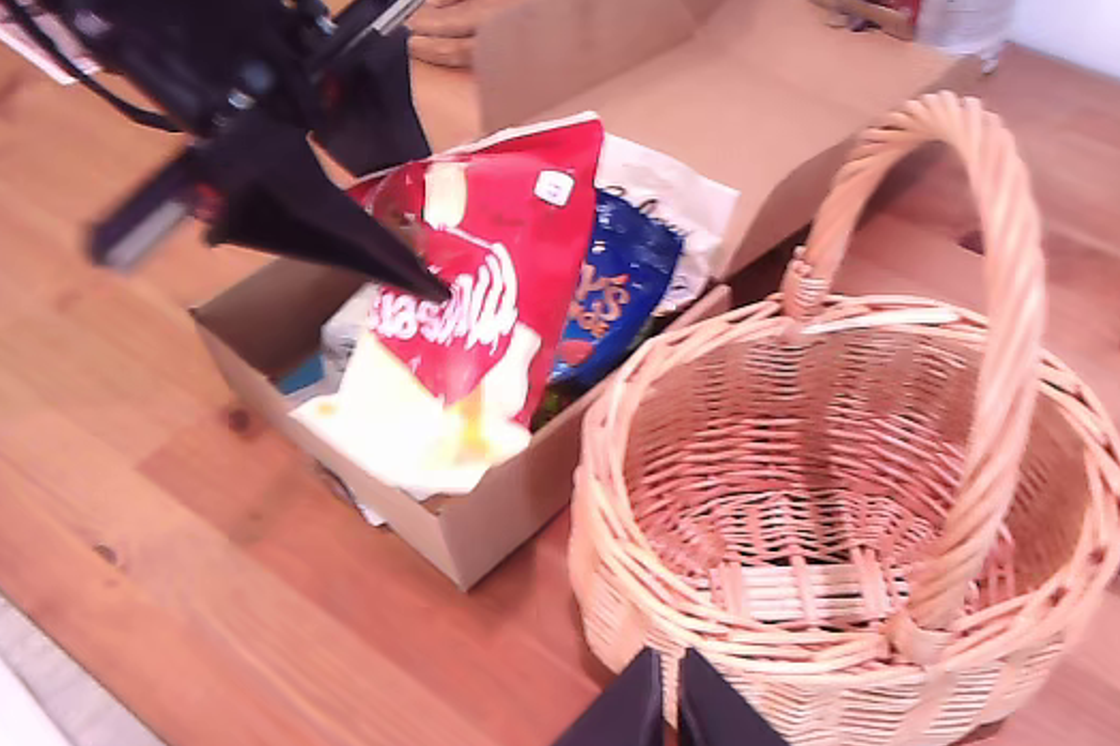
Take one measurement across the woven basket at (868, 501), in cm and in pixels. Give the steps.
Physical size ≈ 19.0 cm
Opposite edges: (727, 314), (1057, 655)
Size in the image = √((1057 − 727)² + (655 − 314)²) = 475 px
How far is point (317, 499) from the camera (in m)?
0.514
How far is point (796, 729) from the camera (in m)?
0.359
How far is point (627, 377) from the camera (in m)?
0.398
